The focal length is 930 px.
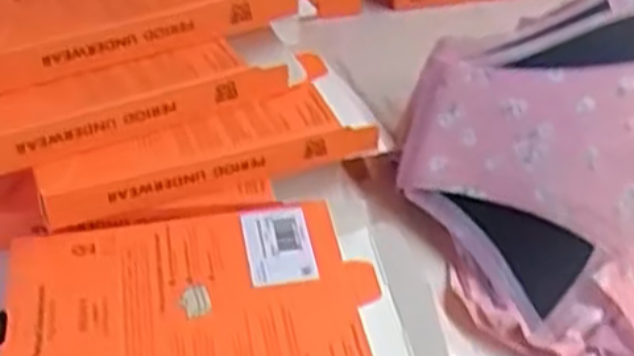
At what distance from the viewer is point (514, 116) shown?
0.52 metres

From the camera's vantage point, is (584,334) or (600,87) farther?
(600,87)

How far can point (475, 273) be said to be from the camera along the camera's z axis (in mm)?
497

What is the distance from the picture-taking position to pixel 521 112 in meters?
0.52

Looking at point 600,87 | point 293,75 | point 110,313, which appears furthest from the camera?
point 293,75

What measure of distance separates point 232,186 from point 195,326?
101 millimetres

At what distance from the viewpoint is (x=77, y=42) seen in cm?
51.1

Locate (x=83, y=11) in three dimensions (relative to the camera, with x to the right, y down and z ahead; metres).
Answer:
(-0.131, -0.094, 0.521)

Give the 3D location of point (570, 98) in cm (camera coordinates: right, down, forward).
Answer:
(13.7, -4.3, 50.5)

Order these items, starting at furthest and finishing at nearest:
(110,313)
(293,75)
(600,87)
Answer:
(293,75), (600,87), (110,313)

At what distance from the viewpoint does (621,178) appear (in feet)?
1.58

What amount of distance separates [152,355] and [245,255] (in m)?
0.07

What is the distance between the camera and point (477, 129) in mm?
523

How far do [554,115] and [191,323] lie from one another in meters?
0.22

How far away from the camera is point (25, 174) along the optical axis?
50.2 cm

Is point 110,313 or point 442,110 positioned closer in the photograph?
point 110,313

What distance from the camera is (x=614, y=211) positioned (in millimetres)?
478

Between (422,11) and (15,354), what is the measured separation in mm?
432

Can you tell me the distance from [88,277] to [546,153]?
0.25m

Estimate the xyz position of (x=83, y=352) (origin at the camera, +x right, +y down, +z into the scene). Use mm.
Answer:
(-109, 82, 440)

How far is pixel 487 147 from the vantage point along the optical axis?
0.52m

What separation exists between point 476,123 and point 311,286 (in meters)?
0.14

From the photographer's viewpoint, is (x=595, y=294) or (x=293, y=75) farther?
(x=293, y=75)
